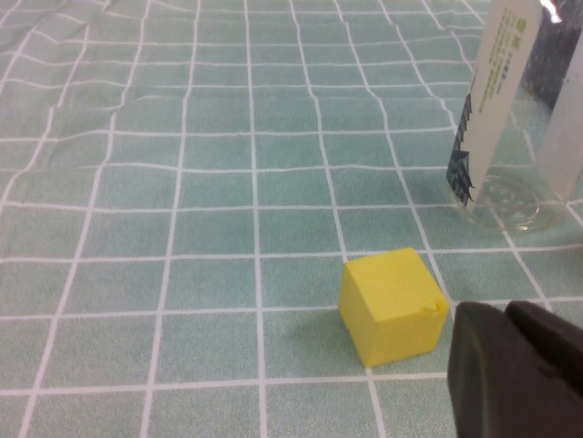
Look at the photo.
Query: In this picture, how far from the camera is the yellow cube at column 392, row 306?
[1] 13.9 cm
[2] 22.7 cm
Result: [2]
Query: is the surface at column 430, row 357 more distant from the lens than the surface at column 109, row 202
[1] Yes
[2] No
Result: [2]
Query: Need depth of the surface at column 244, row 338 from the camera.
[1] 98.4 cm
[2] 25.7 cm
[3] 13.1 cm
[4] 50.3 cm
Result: [2]
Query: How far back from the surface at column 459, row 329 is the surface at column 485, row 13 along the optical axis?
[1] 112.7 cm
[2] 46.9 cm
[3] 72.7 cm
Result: [2]
